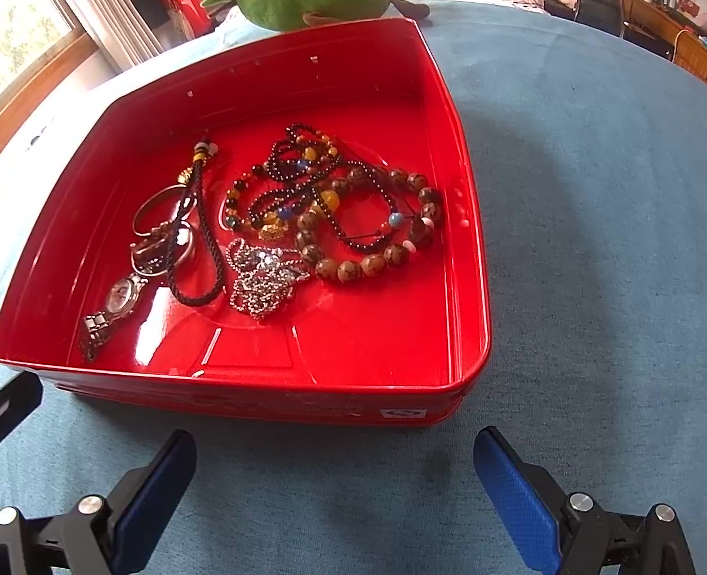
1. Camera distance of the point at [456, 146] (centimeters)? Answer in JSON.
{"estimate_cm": 11.6}
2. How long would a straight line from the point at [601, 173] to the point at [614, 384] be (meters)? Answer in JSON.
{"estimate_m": 0.140}
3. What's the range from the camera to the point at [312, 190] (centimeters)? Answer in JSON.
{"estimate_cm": 18.5}
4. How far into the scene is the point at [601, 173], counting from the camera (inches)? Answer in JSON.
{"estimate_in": 7.0}
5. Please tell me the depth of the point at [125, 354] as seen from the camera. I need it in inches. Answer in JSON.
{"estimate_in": 6.7}
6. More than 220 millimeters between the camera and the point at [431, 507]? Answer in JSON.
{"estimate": false}
